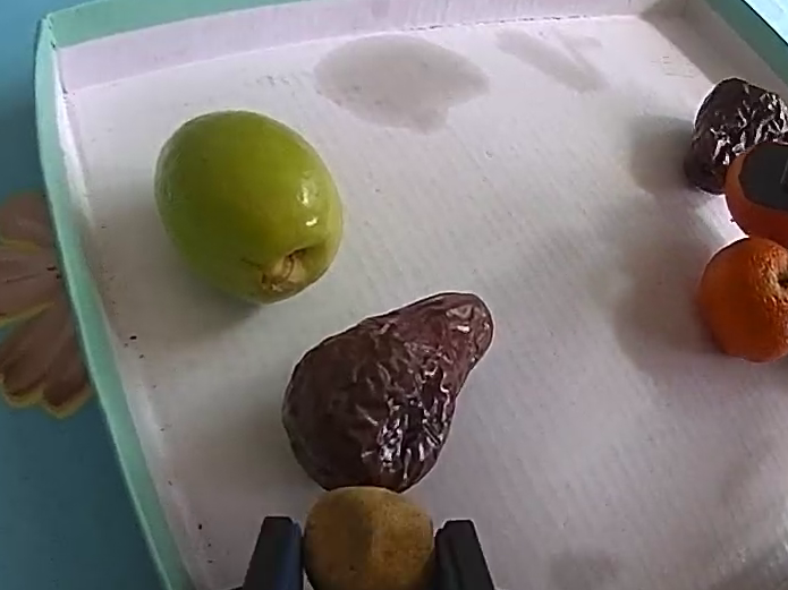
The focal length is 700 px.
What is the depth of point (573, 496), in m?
0.157
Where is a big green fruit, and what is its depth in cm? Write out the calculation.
Pixel: (246, 204)
Opposite edges: (176, 250), (320, 157)
Apparent span = √((320 - 176)² + (250 - 157)²) = 171 px
Real span ≈ 3.8 cm
Depth = focal length × real span / apparent span = 700 × 3.8 / 171 = 15.6 cm
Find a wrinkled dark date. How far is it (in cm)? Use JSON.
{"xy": [387, 391], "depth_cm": 13.0}
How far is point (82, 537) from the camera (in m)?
0.136
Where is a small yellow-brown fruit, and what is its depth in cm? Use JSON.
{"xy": [371, 554], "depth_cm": 11.2}
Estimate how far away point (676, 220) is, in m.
0.209
